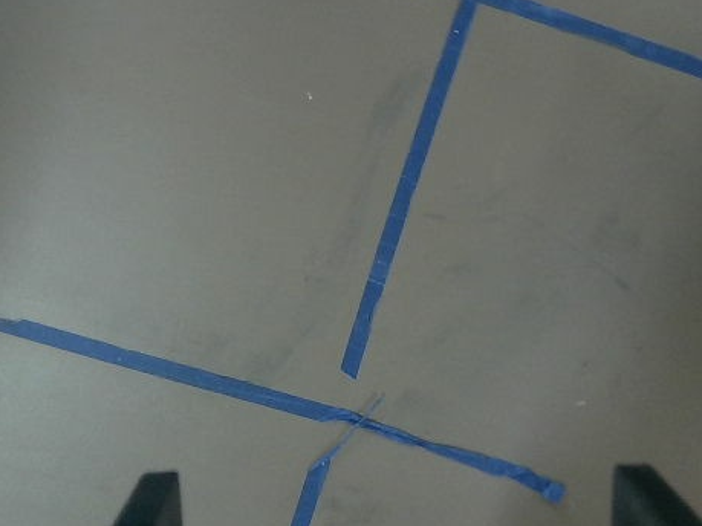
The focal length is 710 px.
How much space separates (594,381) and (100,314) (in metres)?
0.27

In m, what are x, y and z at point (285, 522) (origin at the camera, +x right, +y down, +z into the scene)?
(-0.036, 0.142, 0.395)

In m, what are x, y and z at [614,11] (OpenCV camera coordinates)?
(0.140, -0.134, 0.373)

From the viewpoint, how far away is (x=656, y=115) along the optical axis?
382 millimetres

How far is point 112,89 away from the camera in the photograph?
35.9 centimetres

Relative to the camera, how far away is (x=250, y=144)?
36.8 centimetres

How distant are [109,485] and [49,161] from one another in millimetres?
175

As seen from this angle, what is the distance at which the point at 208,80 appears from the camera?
0.36 m

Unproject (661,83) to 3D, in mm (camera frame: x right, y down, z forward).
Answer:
(167, -97, 380)

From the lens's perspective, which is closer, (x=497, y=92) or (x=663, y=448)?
(x=497, y=92)

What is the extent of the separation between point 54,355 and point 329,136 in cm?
18.5

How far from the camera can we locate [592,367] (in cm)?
39.7

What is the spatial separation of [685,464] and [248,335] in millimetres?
256

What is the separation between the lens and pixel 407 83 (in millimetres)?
370

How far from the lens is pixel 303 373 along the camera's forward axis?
1.264 ft

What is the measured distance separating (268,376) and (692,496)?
0.25 metres

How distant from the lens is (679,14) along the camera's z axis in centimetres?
37.6

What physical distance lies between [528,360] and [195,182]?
204 mm

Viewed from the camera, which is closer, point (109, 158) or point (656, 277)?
point (109, 158)

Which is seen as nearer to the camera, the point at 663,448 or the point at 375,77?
the point at 375,77

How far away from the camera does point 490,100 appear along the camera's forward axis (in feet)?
1.23
